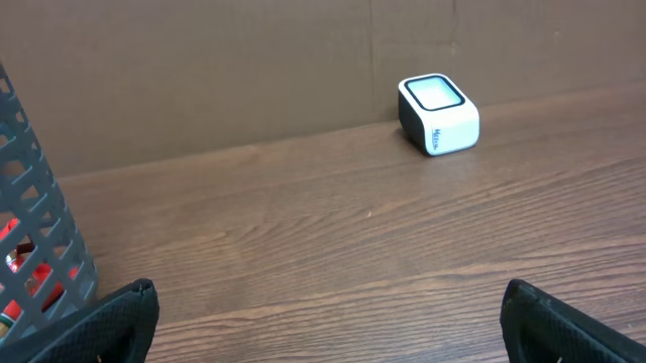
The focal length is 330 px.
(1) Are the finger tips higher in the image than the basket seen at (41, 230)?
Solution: No.
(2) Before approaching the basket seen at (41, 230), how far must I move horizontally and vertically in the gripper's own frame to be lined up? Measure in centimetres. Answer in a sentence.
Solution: To center the basket seen at (41, 230) on the tool axis, the gripper moves 21.9cm to the left and 7.3cm down.
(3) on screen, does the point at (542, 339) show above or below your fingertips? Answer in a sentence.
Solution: In the frame, the point at (542, 339) is below the fingertips.
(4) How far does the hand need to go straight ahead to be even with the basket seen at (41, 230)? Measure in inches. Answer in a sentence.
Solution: Only counting the approach direction, the basket seen at (41, 230) is forward of the fingertip plane by 5.5in.
